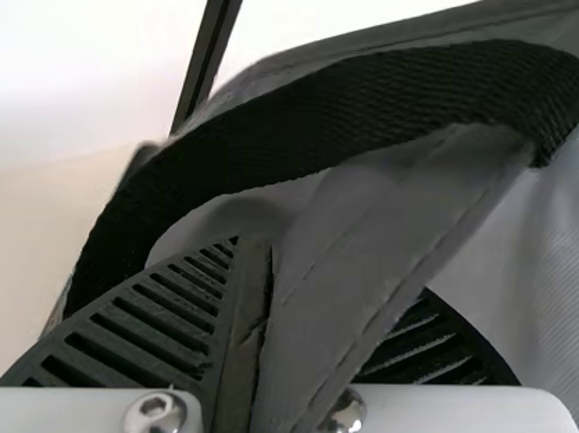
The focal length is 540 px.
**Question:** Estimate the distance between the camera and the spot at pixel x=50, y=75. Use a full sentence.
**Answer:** Relative to the camera, the spot at pixel x=50, y=75 sits at a depth of 50.7 cm.

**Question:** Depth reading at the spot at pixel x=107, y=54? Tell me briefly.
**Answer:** The depth of the spot at pixel x=107, y=54 is 52.4 cm.

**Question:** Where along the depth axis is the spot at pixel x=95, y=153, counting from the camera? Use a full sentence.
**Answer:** As far as I can tell, the spot at pixel x=95, y=153 is 64.0 cm from the camera.

